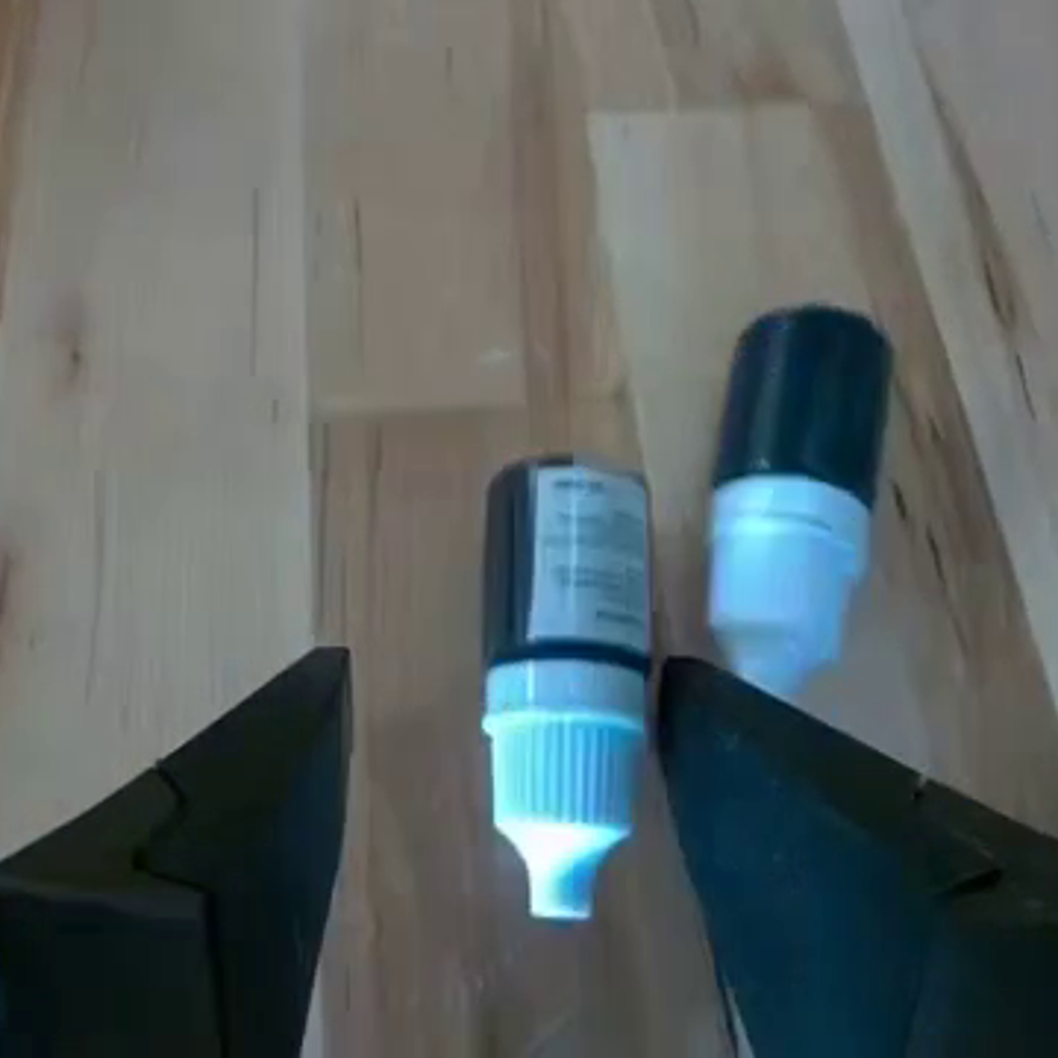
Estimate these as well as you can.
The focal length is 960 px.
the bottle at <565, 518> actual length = 5 centimeters.
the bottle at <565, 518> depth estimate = 10 centimeters.
